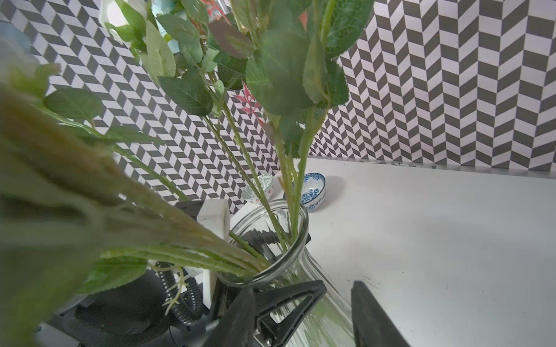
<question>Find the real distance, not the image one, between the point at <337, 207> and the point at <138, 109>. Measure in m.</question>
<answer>~0.576 m</answer>
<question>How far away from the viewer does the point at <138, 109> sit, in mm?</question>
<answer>~555 mm</answer>
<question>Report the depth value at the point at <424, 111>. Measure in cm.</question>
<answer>~39.9 cm</answer>
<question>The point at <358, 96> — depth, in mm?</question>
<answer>~484 mm</answer>
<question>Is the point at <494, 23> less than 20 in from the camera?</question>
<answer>yes</answer>
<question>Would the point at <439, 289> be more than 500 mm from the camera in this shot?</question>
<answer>no</answer>
